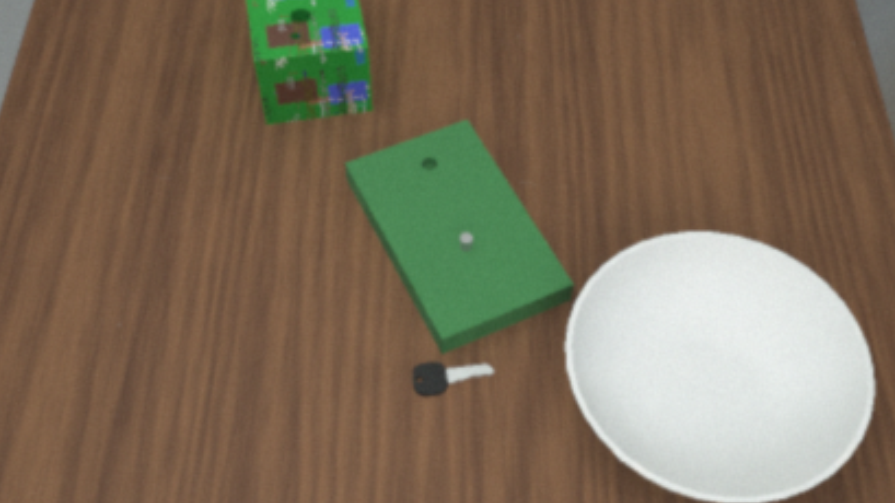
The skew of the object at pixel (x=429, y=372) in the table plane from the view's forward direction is 81 degrees.
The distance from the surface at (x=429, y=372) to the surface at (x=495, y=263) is 7.6 cm.
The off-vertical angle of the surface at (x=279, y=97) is 0 degrees.
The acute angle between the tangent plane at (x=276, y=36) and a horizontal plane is 0 degrees.
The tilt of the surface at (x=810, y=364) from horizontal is 45 degrees.
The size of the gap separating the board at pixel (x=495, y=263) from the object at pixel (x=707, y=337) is 2.4 cm.
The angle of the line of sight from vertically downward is 34 degrees.
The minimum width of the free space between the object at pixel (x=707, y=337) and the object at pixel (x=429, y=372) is 5.2 cm.
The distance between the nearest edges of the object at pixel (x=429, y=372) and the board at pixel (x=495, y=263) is 0.7 cm.
